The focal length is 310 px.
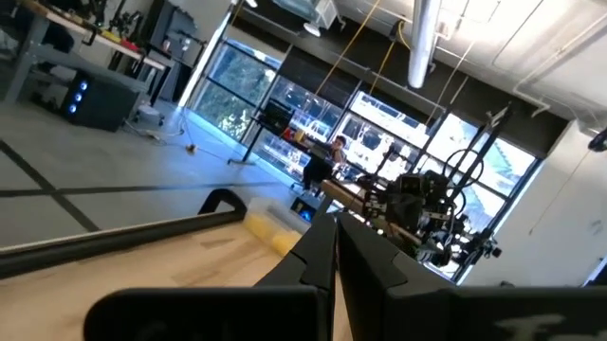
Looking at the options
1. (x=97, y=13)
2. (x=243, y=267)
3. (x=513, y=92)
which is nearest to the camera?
(x=243, y=267)

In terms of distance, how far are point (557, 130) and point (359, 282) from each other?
523.5 cm

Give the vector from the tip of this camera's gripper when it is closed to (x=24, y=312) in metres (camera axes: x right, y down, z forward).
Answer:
(-0.270, 0.108, 0.171)

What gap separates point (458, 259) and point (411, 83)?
10.010ft

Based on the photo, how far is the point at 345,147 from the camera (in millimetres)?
4531

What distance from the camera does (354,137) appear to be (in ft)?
15.170

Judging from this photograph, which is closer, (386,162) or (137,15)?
(137,15)

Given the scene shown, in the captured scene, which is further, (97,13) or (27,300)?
(97,13)

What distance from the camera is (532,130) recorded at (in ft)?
13.628

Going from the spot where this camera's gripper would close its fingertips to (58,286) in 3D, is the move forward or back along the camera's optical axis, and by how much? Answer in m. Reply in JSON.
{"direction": "forward", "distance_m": 0.211}

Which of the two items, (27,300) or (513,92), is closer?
(27,300)

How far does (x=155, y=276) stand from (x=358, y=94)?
4.524m

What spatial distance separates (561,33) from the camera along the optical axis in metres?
2.941

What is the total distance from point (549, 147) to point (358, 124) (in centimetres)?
256.3

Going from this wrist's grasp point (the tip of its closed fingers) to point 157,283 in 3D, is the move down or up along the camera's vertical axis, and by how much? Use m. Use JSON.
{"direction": "down", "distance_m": 0.126}

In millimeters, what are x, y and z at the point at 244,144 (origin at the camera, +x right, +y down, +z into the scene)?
(-1026, -480, 5059)

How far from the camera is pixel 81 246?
37.1 cm

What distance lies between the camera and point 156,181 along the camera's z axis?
2.651m

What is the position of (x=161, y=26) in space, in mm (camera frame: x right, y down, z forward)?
(-1831, -1866, 3849)

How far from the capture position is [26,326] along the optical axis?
270 millimetres

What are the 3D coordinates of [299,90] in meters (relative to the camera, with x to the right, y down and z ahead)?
(-0.118, -1.316, 4.861)

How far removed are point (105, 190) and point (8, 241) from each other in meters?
0.797

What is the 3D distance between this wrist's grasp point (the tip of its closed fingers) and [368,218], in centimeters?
57.4

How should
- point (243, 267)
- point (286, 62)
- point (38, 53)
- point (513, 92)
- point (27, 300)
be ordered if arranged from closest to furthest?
point (27, 300), point (243, 267), point (38, 53), point (513, 92), point (286, 62)

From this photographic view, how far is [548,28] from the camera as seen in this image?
2962 millimetres

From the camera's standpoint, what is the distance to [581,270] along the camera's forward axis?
386.3 cm

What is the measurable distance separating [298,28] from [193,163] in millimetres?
2773
